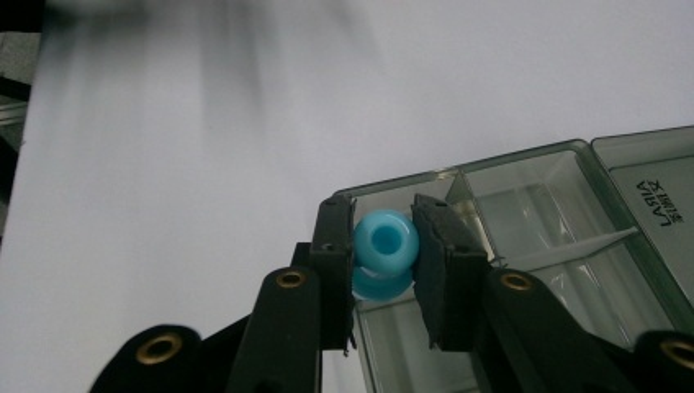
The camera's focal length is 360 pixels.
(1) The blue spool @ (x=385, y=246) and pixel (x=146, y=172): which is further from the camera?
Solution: pixel (x=146, y=172)
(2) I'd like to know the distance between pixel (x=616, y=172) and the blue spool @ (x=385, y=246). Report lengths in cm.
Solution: 18
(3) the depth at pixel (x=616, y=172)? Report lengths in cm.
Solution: 19
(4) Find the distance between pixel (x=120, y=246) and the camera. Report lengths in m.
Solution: 0.21
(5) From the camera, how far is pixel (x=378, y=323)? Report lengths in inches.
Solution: 7
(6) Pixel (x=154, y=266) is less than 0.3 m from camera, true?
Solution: Yes.
